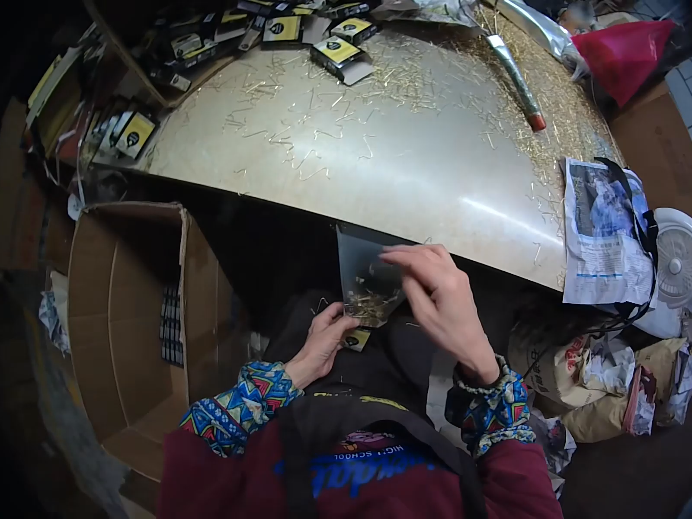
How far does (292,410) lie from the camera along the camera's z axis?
0.27 metres

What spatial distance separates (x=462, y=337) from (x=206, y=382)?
45.8cm

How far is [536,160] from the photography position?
13.98 inches

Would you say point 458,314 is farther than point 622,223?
No

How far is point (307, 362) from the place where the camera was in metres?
0.35

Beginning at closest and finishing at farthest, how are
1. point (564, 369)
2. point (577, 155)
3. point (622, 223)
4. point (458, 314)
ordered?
point (458, 314), point (622, 223), point (577, 155), point (564, 369)

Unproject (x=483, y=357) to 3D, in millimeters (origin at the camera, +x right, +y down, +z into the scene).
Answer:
(138, 100, 231)

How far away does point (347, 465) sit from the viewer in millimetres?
193

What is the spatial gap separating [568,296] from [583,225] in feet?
0.45

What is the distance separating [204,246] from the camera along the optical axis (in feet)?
1.42

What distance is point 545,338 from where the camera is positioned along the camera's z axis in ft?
2.19

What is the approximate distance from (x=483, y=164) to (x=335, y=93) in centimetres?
24.6

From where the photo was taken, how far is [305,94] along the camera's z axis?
1.111ft

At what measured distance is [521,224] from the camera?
0.34 m

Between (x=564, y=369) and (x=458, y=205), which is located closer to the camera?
(x=458, y=205)

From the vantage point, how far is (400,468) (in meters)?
0.20

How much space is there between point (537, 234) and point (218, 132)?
517mm

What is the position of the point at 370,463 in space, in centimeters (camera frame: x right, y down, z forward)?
(1.8, 19.4, 19.8)

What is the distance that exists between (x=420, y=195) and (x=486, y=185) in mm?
111

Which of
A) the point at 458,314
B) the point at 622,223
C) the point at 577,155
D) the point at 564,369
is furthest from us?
the point at 564,369

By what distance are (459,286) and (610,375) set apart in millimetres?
962

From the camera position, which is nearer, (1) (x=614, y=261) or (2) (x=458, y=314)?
(2) (x=458, y=314)

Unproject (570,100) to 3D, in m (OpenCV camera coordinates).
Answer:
(0.522, -0.395, 0.378)
